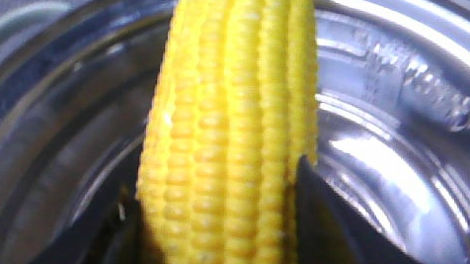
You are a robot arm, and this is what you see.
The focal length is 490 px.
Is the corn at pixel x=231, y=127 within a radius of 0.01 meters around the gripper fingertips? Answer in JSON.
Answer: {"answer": false}
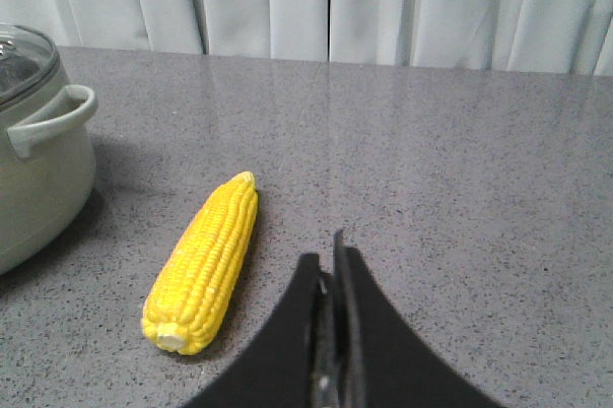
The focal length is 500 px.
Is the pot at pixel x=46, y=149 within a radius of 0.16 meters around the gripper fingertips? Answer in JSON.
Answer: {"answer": false}
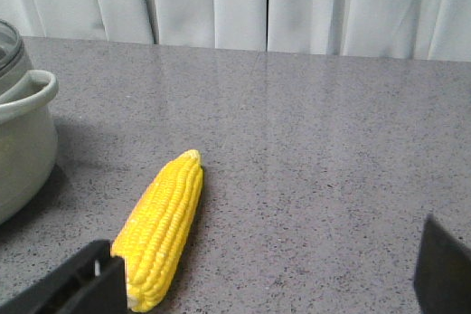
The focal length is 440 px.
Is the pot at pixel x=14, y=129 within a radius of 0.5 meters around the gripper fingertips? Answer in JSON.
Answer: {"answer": true}
